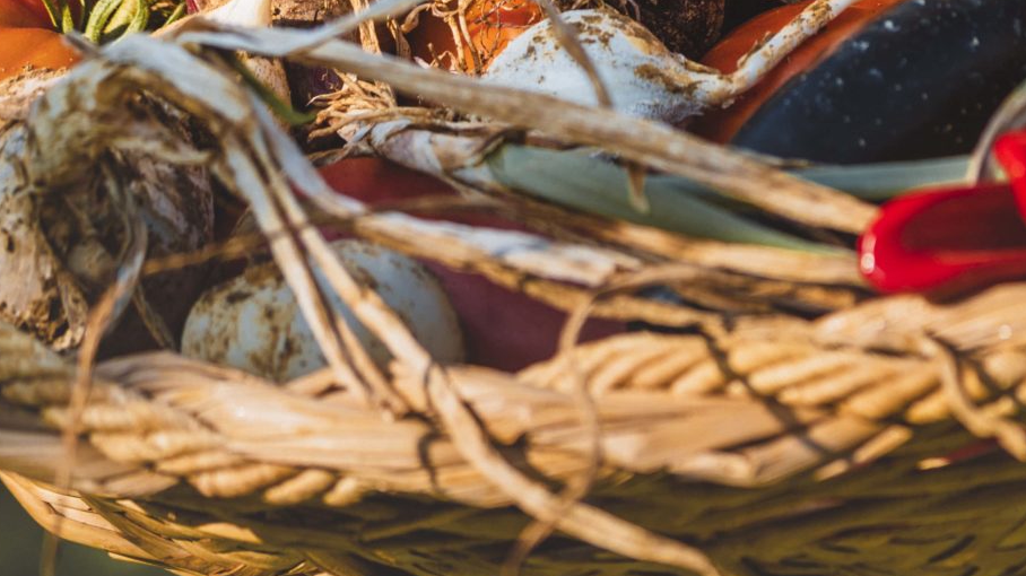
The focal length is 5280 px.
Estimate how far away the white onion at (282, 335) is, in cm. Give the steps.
Edge pixels: (180, 341), (453, 309)
Real size ≈ 5.2 cm
Size in pixels = sqrt((453 - 180)^2 + (341 - 309)^2) = 275 px
Distance = focal length * real size / size in pixels = 5280 * 5.2 / 275 = 99.8 cm
